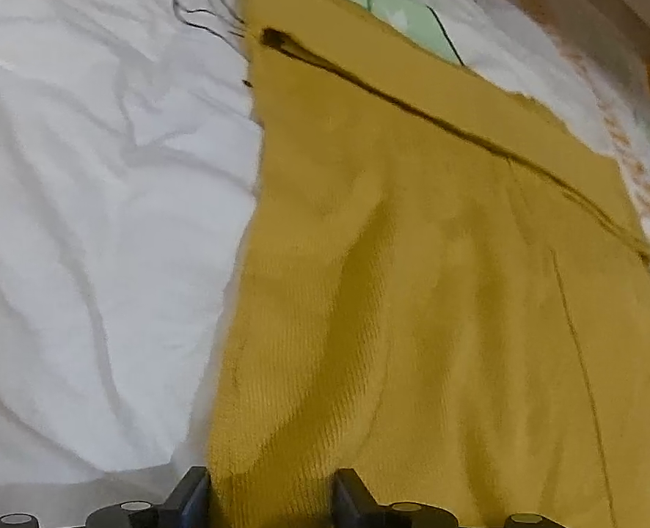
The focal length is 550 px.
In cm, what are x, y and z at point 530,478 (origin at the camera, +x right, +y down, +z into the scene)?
(8.3, 8.0, 19.1)

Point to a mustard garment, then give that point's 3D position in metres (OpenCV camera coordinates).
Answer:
(464,278), at (0.065, 0.005, 0.250)

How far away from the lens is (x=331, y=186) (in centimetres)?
24.1

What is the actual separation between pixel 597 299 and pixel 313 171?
20.1cm

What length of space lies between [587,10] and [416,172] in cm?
111.1

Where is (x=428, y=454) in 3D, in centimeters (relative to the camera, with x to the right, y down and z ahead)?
(3.6, 6.3, 17.4)

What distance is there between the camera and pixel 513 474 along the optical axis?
0.188 m

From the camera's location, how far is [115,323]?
0.152 m

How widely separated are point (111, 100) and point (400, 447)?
0.177m

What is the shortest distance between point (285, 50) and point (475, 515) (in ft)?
0.883

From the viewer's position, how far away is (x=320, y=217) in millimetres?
223

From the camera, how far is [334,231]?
22.3 centimetres

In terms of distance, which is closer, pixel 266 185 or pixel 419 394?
pixel 419 394

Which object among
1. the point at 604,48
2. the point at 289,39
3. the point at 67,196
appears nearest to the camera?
the point at 67,196

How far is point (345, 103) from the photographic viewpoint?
11.99 inches

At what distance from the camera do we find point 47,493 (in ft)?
0.370

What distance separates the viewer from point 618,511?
0.674 feet

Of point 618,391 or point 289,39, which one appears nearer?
point 618,391
